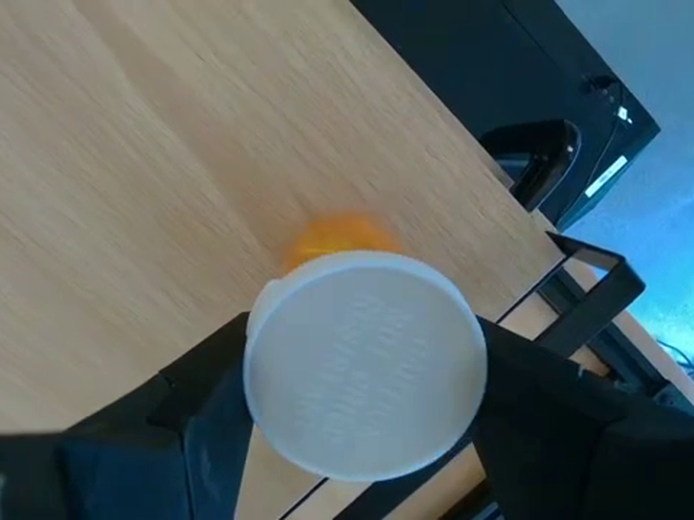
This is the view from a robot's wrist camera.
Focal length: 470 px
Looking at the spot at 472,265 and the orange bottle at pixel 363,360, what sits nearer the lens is the orange bottle at pixel 363,360.
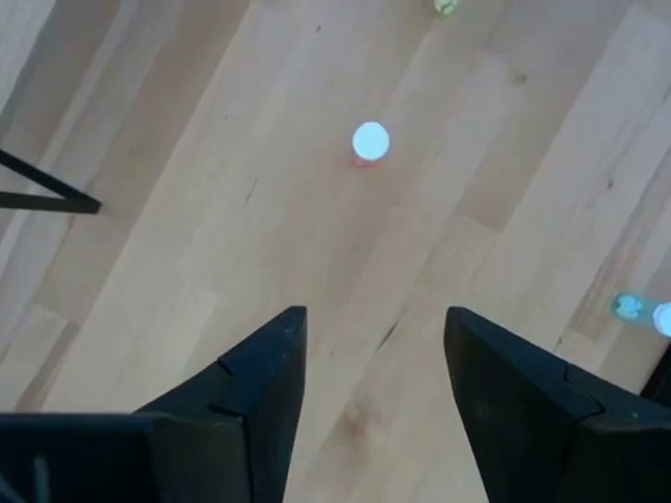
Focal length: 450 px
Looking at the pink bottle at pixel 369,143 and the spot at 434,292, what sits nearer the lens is the pink bottle at pixel 369,143.
